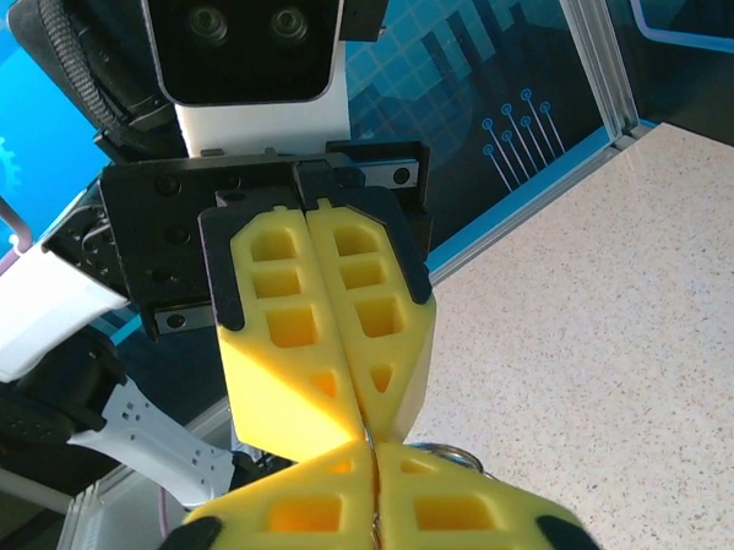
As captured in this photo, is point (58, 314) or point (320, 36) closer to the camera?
point (320, 36)

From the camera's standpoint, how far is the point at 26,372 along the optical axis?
36.5cm

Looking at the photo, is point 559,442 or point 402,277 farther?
point 559,442

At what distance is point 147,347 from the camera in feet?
2.74

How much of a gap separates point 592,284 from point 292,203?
580mm

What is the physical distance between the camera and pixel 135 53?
0.18m

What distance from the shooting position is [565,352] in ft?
1.89

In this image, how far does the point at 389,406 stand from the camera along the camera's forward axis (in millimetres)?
95

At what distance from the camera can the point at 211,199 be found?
0.447ft

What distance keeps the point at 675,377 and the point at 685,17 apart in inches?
16.71

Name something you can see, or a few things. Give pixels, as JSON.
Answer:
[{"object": "silvery ring", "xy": [447, 455]}]

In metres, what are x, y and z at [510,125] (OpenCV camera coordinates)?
(0.233, -0.243, 0.782)

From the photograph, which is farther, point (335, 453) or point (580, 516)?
point (580, 516)

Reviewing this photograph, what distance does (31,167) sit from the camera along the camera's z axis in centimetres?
64.4

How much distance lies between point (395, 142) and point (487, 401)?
0.50 meters

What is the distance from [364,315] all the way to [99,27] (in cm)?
14.6

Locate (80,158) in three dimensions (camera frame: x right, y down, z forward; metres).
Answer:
(-0.390, -0.158, 0.653)

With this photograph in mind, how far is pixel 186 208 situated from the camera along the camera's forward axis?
13.5cm
